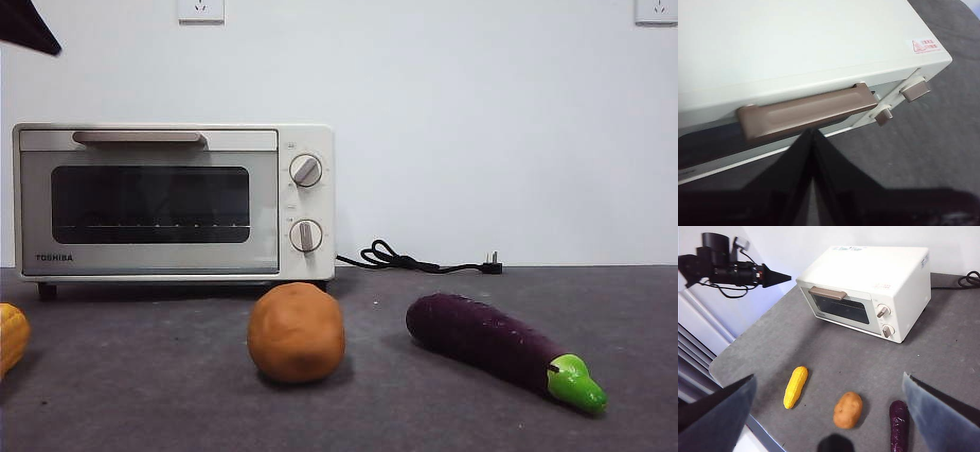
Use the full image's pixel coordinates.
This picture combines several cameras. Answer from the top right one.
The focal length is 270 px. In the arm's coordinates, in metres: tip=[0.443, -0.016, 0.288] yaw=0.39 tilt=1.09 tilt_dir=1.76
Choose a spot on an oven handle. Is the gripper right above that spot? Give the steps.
Oven handle: pixel (807, 111)
Going straight down, the gripper lands at: (778, 193)
Error right in the picture: about 0.022 m
Error up in the picture: about 0.073 m
Picture right, in the arm's axes = (cos(yaw), sin(yaw)) = (cos(0.39), sin(0.39)) = (0.925, 0.380)
Picture up, in the arm's axes = (-sin(yaw), cos(yaw)) = (-0.380, 0.925)
Move = error right * picture right + error up * picture up = 0.022 * (0.925, 0.380) + 0.073 * (-0.380, 0.925) = (-0.007, 0.076) m
New position = tip + move = (0.443, -0.016) + (-0.007, 0.076) = (0.436, 0.060) m
Length of the move = sqrt((-0.007)^2 + 0.076^2) = 0.076 m
Lined up (within 0.02 m)? 0.076 >= 0.02, so no
